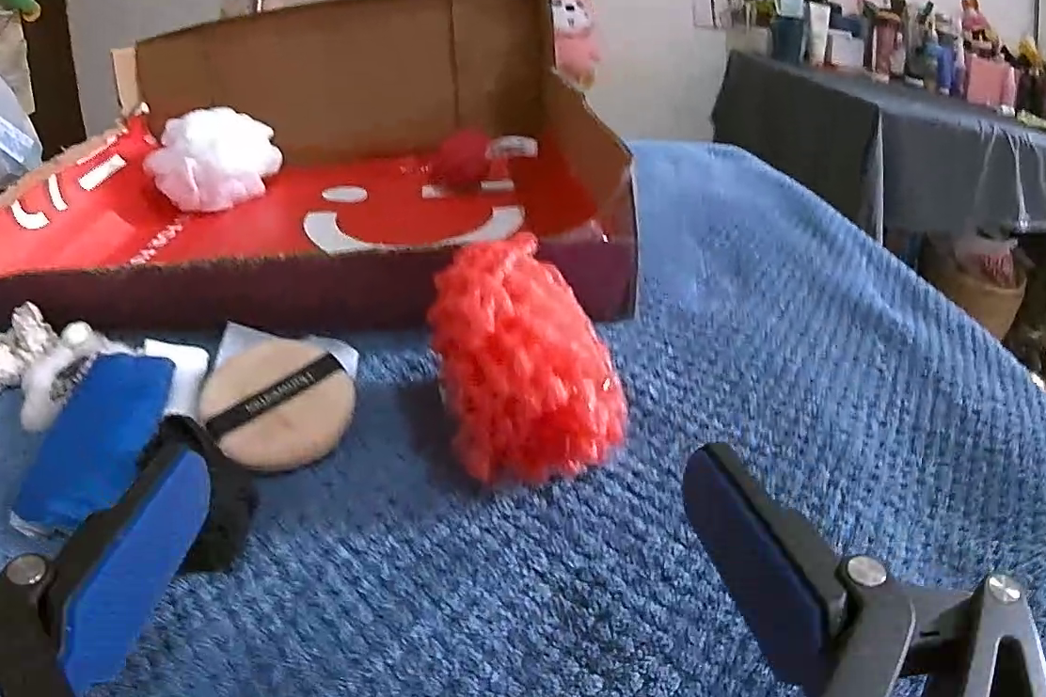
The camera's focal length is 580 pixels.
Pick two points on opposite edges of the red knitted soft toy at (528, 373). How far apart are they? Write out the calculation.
Actual size ≈ 7.2 cm
Edges: (498, 242), (552, 476)
Apparent size = √((552 − 498)² + (476 − 242)²) = 240 px
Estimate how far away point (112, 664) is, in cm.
6.1
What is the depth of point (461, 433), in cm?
16.0
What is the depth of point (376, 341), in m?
0.238
